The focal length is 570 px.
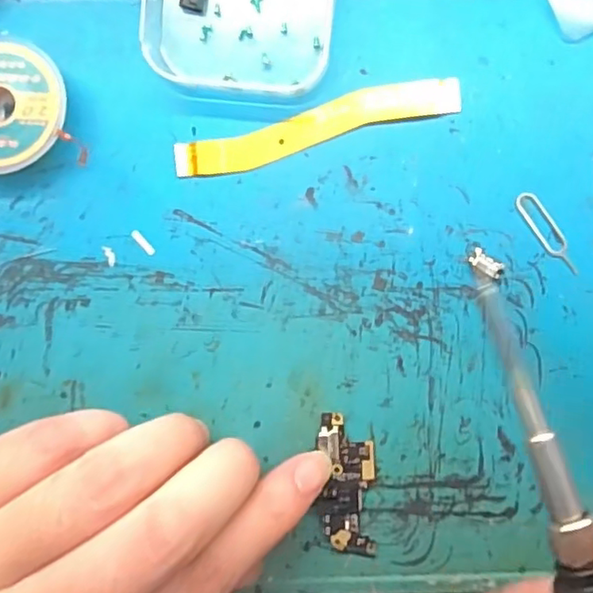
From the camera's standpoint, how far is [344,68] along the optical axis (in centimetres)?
19.6

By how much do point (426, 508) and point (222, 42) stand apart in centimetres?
17.6

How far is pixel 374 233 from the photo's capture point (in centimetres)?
19.8

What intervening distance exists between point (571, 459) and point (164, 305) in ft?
0.491

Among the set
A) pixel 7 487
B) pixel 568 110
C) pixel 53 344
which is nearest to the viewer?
pixel 7 487

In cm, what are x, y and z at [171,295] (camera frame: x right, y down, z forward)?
(-4.2, -0.1, 20.7)

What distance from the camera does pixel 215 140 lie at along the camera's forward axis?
0.203 m

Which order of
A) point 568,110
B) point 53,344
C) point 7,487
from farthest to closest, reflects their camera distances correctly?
point 53,344 → point 568,110 → point 7,487

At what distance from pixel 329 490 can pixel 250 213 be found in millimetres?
98

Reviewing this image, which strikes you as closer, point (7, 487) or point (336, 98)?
point (7, 487)

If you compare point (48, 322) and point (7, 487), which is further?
point (48, 322)

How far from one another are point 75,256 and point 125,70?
68 millimetres

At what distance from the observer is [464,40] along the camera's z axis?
191 millimetres

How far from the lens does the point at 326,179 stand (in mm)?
199

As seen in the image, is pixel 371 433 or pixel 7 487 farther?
pixel 371 433

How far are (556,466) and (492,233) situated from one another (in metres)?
0.086

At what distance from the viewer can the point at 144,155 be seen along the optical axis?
207 millimetres

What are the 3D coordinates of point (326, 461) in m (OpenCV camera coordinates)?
(0.011, 0.053, 0.193)

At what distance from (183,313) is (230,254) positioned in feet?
0.085

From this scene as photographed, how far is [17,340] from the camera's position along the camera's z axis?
0.703ft

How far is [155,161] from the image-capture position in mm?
206

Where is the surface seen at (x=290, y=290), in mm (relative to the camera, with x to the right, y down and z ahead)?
(-1, -3, 202)

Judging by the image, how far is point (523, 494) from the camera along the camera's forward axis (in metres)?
0.192
